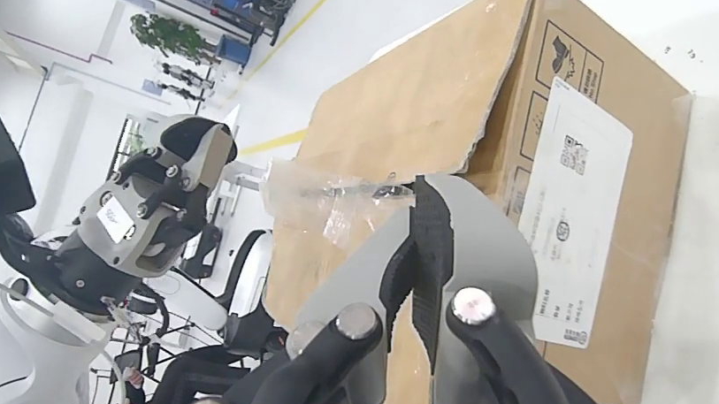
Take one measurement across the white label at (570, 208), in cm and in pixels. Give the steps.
Actual size ≈ 12.5 cm
Opposite edges: (541, 340), (594, 103)
Apparent size = √((594 − 541)² + (340 − 103)²) = 243 px
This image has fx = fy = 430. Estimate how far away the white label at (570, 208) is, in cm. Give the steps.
Depth = focal length × actual size / apparent size = 430 × 12.5 / 243 = 22.1 cm
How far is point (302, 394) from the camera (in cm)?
7.2
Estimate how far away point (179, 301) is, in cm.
221.0
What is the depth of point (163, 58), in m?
6.025
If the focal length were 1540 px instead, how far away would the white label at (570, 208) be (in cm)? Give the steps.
Depth = focal length × actual size / apparent size = 1540 × 12.5 / 243 = 79.2 cm
